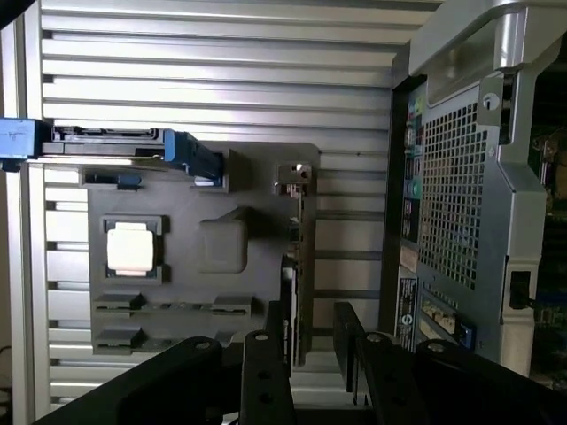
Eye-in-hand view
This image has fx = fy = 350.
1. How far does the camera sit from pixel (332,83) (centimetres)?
33.2 cm
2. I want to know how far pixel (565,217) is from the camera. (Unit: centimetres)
32.0 cm
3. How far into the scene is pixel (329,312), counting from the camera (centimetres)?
34.8 cm
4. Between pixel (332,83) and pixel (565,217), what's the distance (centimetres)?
25.0 cm
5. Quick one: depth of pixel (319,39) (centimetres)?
32.7 cm
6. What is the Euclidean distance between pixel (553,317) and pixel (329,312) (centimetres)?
21.4 cm
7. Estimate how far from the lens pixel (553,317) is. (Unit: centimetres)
33.1 cm
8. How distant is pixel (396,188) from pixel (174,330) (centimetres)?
25.3 cm
